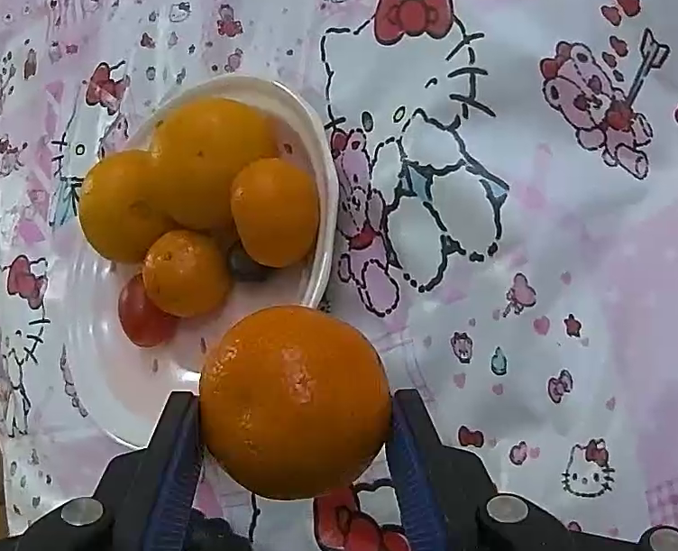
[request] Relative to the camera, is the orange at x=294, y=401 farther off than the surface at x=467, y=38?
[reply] no
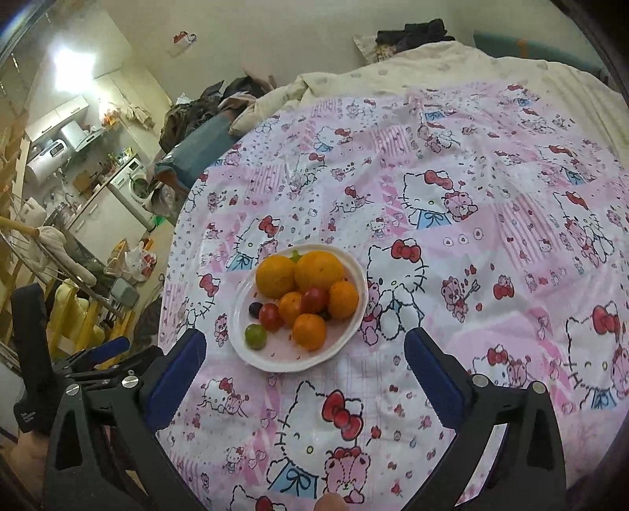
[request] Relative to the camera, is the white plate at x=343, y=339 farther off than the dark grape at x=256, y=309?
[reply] no
